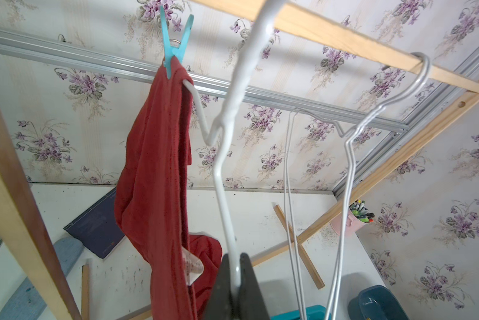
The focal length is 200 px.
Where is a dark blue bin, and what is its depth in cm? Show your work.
Pixel: (376, 305)
Edge pixels: (348, 308), (402, 308)
Apparent size = 402 - 348 = 54 px
Real size ≈ 17.1 cm
Depth = focal length * real size / apparent size = 200 * 17.1 / 54 = 63.3 cm
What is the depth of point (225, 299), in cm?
6.7
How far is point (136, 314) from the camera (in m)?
0.449
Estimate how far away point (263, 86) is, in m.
0.554
